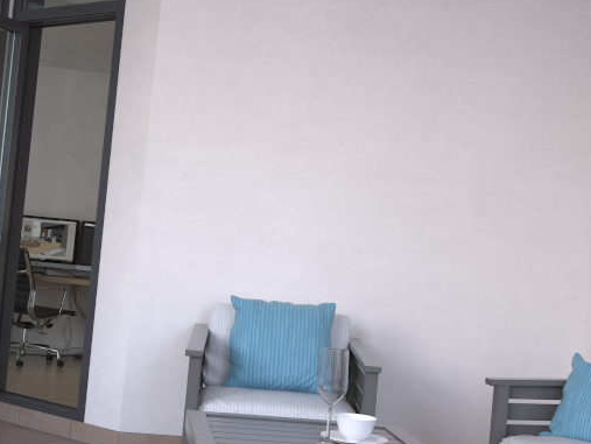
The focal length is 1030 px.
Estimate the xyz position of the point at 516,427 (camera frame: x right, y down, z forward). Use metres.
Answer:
(0.89, 0.82, 4.16)

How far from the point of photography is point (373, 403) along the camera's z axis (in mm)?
4225

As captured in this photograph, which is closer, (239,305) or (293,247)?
(239,305)

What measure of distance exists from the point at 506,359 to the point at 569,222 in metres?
0.77

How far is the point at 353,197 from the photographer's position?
5135 millimetres

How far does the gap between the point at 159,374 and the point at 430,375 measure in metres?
1.35

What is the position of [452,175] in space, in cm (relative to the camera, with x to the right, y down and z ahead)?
(79, -23, 521)

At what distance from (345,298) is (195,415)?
1934mm

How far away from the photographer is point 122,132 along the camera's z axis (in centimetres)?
510

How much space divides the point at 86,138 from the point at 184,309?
16.6ft

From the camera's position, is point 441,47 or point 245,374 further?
point 441,47

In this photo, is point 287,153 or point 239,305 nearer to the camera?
point 239,305

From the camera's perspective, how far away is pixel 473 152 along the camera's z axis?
523cm

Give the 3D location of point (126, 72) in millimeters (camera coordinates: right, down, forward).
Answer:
(-842, -743, 5124)

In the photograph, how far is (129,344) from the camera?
4.96 m

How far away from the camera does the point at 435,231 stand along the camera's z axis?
519cm

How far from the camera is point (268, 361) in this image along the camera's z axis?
14.9 ft

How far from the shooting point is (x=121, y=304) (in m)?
5.01

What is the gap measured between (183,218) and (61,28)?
3457 millimetres

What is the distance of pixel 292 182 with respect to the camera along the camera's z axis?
201 inches

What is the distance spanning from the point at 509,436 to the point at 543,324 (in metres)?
1.30
